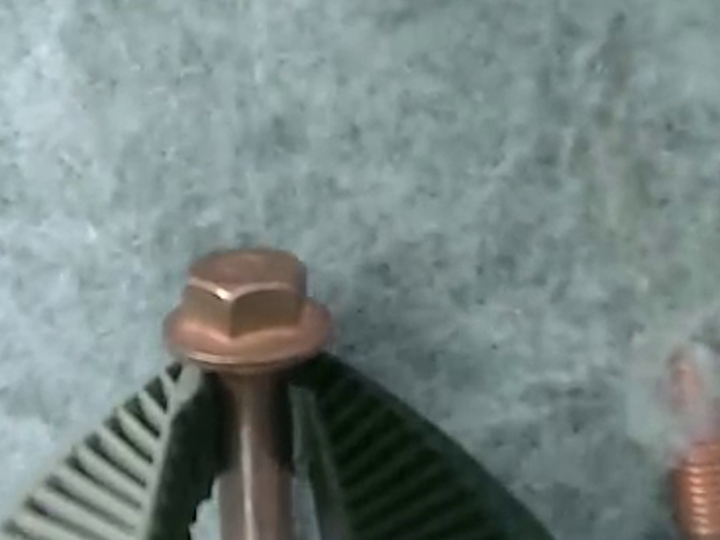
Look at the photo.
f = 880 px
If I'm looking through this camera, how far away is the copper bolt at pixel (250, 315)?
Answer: Roughly 106 millimetres.
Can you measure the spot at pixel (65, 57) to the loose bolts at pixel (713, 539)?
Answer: Somewhere around 109 millimetres.
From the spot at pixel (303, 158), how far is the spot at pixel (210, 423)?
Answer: Best guess: 37 millimetres.
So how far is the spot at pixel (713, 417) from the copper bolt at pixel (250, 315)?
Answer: It's about 66 millimetres.
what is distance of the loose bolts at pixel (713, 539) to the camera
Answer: It's about 125 millimetres away.
